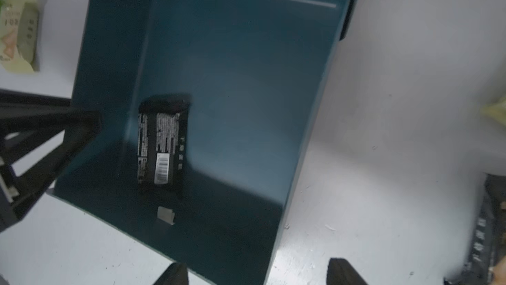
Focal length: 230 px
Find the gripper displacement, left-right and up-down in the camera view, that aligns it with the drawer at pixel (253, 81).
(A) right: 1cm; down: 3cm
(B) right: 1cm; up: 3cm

B

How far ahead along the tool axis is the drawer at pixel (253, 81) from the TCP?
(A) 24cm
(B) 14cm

B

